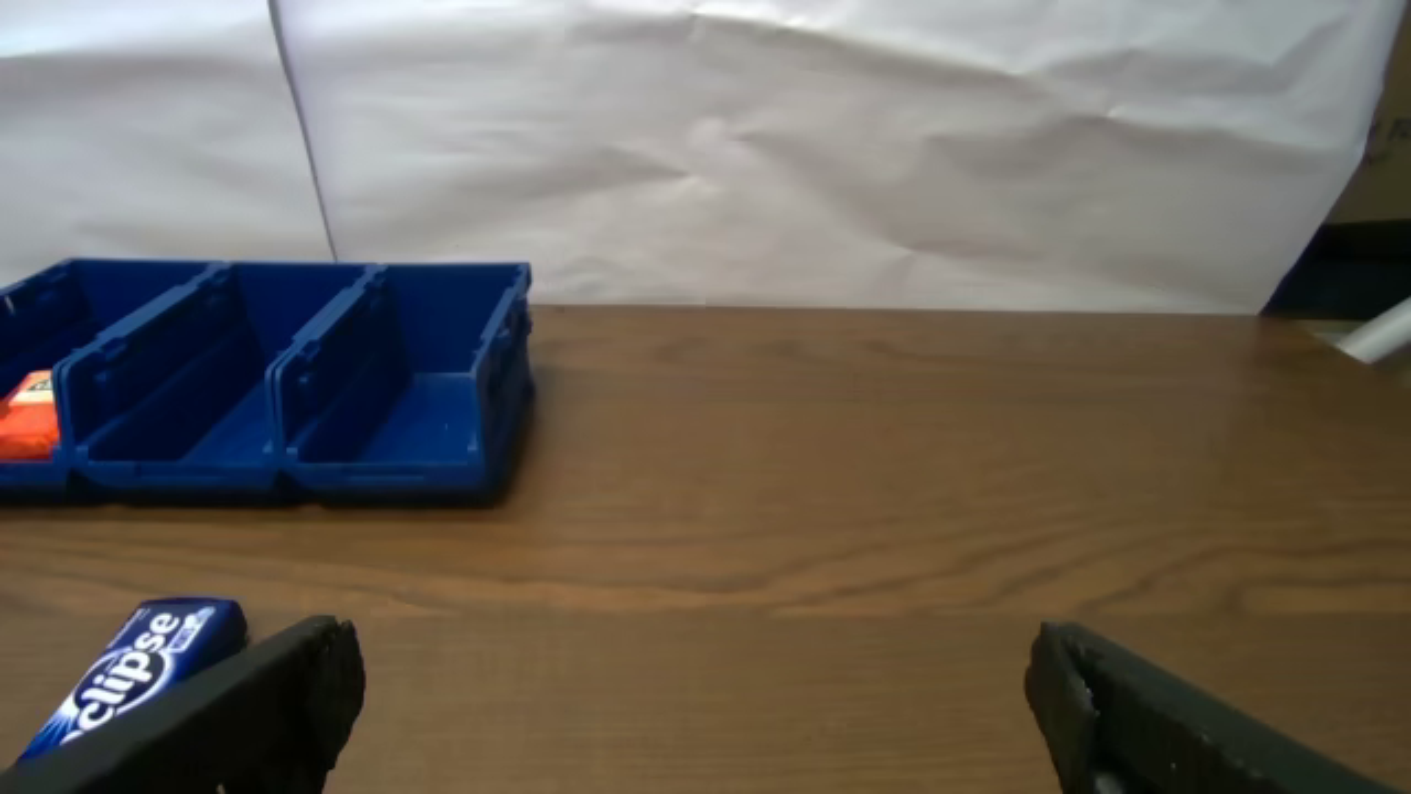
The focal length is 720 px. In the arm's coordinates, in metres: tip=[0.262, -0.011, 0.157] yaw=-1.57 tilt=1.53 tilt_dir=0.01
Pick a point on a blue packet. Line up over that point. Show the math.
Blue packet: pixel (184, 631)
Where the gripper would land: below the picture
Gap right in the picture: about -0.199 m
Gap up in the picture: about 0.116 m
Picture right, in the arm's axes = (cos(yaw), sin(yaw)) = (cos(-1.57), sin(-1.57)) = (0.001, -1.000)
Picture up, in the arm's axes = (-sin(yaw), cos(yaw)) = (1.000, 0.001)
Move = gap right * picture right + gap up * picture up = -0.199 * (0.001, -1.000) + 0.116 * (1.000, 0.001) = (0.116, 0.199) m
Goal = tip + move = (0.262, -0.011) + (0.116, 0.199) = (0.378, 0.188) m
Distance to move = sqrt(0.116^2 + 0.199^2) = 0.230 m
Already lined up (within 0.02 m)? 0.230 >= 0.02, so no
